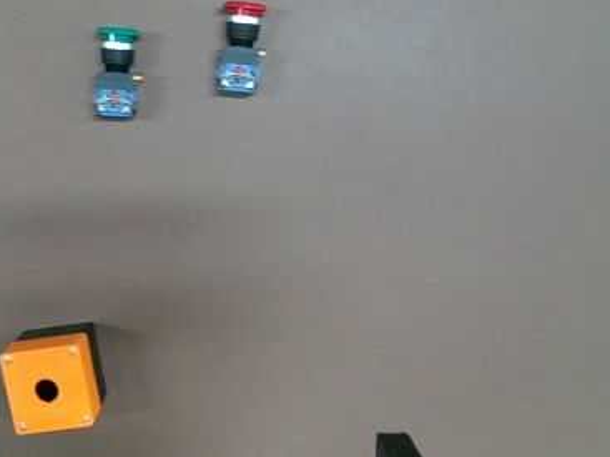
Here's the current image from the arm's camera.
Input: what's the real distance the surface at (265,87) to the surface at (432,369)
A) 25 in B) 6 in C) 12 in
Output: C
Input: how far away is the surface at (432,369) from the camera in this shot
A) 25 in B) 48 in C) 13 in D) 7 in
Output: A
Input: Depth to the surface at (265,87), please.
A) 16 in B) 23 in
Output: B
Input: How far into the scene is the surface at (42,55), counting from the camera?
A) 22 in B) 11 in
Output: A
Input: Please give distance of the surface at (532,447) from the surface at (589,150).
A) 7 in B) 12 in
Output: B
